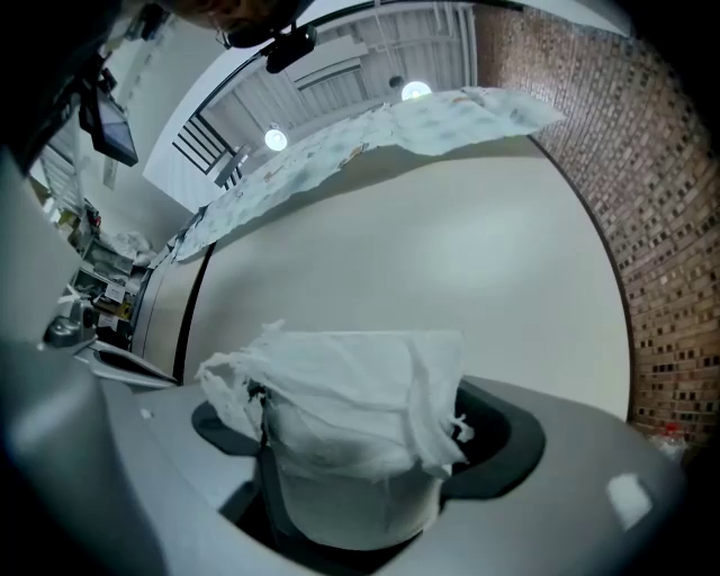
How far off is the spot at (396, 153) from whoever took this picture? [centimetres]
21.4cm
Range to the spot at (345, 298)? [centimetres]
18.7cm
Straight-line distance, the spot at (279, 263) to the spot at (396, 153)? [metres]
0.253m
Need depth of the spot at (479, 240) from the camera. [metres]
0.149m
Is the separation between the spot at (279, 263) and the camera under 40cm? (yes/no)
yes
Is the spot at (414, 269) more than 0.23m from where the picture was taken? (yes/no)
no
